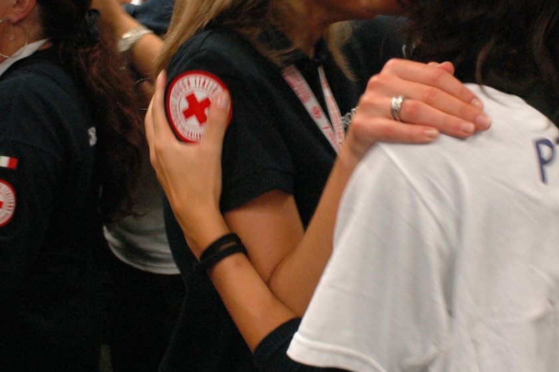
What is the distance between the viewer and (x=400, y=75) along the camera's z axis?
920 millimetres

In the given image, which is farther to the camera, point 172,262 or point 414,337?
point 172,262

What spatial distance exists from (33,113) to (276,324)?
3.82ft

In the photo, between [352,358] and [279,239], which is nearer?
[352,358]

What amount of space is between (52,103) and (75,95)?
0.09 m

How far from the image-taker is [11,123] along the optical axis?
2016 millimetres

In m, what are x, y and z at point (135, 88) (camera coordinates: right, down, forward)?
(-0.45, -0.31, 2.45)

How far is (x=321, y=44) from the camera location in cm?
155

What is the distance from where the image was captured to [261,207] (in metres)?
1.25

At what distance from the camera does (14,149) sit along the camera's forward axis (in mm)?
1998

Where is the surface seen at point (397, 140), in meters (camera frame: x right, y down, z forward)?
(0.13, -0.05, 0.85)

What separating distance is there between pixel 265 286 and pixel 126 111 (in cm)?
125

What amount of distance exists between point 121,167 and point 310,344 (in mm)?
1566

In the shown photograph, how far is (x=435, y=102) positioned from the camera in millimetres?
848

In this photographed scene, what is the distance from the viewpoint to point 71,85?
2170 mm

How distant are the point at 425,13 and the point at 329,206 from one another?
0.28m

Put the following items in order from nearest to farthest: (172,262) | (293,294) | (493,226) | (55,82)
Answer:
(493,226), (293,294), (55,82), (172,262)

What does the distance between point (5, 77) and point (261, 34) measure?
1039mm

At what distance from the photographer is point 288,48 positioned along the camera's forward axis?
1373mm

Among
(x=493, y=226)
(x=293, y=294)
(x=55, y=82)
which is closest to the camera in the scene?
(x=493, y=226)

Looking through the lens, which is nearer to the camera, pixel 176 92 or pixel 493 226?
pixel 493 226

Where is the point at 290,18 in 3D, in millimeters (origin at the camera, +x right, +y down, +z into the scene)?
(20, -310, 1435)

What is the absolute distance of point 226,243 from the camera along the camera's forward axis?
1214 millimetres
